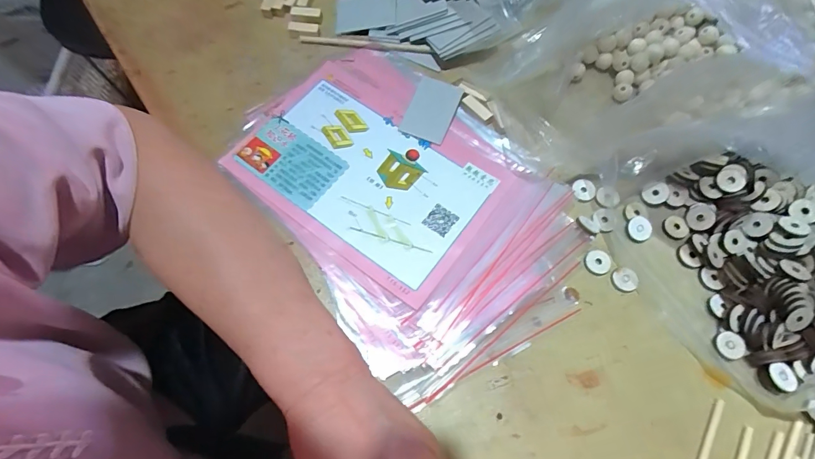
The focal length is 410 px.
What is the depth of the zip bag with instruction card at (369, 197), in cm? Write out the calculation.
Opposite edges: (288, 93), (473, 266)
True size ≈ 20.9 cm
Apparent size = sqrt((473 - 288)^2 + (266 - 93)^2) = 253 px
Depth = focal length * true size / apparent size = 410 * 20.9 / 253 = 33.9 cm
